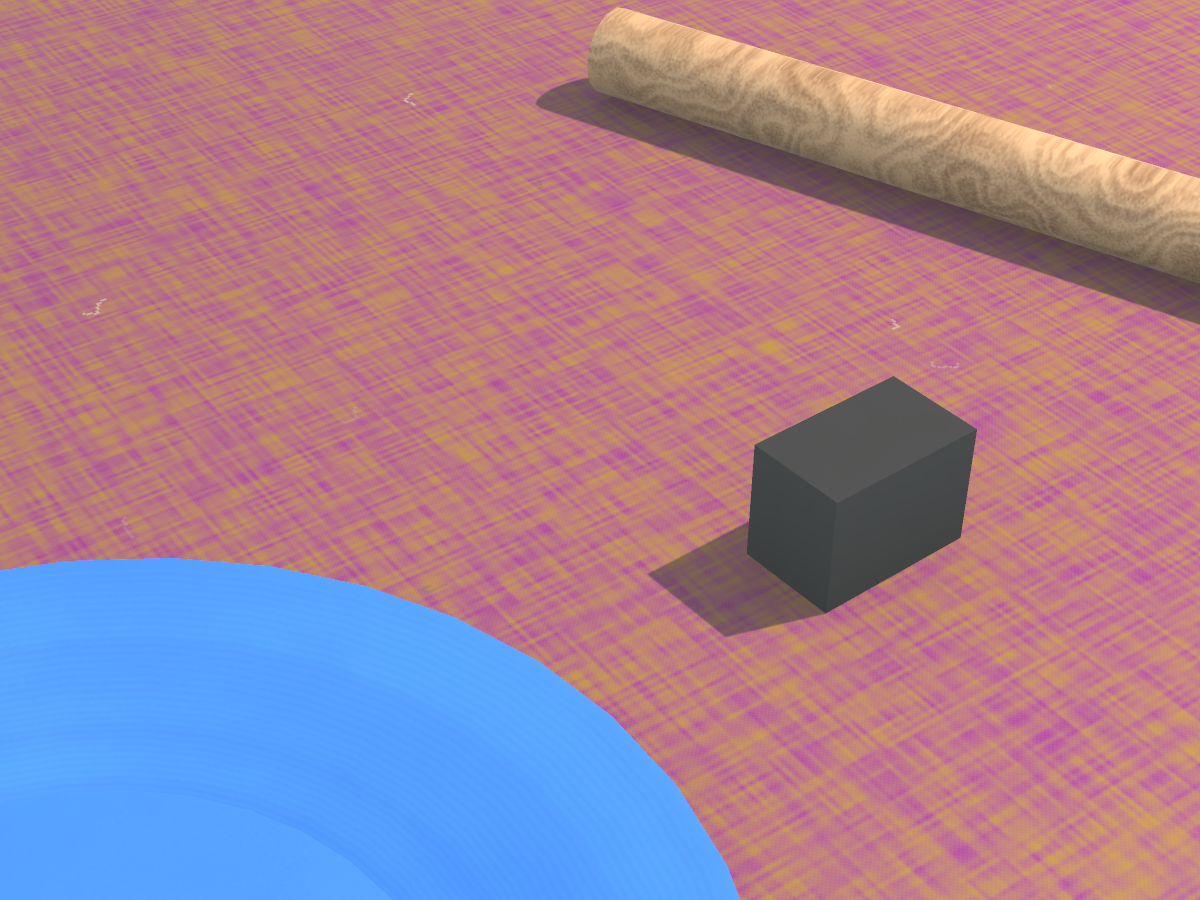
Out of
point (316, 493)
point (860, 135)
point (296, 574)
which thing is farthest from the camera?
point (860, 135)

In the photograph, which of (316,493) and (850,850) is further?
(316,493)

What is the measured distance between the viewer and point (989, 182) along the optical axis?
52.9 cm

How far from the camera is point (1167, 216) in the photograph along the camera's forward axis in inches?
19.99

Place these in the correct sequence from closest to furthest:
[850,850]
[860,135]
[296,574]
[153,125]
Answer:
[850,850] < [296,574] < [860,135] < [153,125]

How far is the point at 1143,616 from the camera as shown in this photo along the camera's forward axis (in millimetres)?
419

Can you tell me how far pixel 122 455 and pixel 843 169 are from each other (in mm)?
214

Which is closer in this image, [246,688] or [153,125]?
[246,688]

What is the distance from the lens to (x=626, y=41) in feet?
1.894

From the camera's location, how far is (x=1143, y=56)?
0.624 metres

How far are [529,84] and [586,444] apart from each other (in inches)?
6.96

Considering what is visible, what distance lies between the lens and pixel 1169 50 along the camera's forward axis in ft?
2.058

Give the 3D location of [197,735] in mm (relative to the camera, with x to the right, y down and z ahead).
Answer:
(-74, 52, 378)

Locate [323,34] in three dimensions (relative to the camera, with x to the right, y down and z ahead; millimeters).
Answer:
(-84, -127, 629)

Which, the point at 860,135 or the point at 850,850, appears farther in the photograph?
the point at 860,135

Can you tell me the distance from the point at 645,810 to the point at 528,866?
0.072ft

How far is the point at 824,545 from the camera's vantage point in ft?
1.346

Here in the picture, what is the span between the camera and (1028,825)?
373 millimetres

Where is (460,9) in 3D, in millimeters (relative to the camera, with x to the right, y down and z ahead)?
(-44, -138, 644)

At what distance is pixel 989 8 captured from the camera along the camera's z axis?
649mm

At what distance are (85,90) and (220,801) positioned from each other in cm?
29.4

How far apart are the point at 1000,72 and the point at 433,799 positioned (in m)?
0.340

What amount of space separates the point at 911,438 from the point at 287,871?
15.3 cm
